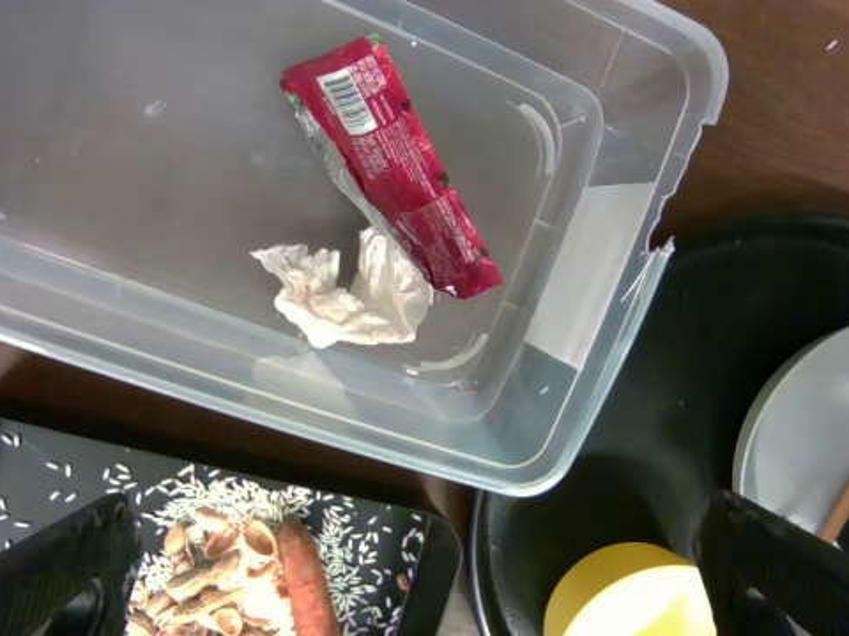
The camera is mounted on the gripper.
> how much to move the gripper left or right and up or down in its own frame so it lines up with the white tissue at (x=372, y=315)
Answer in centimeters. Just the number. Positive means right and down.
(-2.3, 4.6)
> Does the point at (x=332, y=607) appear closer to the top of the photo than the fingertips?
no
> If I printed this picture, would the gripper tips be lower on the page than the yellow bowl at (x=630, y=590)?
no
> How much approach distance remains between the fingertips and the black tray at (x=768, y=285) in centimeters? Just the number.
23.9
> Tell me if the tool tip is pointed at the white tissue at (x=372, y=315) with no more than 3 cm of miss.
no
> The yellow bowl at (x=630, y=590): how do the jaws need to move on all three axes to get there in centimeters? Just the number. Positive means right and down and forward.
(11.1, 19.0, 13.8)
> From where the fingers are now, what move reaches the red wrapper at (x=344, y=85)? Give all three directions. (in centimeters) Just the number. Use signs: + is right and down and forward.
(-3.7, -5.3, 22.0)
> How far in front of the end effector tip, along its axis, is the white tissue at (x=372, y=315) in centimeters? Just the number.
17.5
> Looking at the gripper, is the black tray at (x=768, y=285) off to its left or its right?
right
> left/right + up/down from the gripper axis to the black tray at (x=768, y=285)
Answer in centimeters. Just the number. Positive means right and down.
(20.3, 5.7)
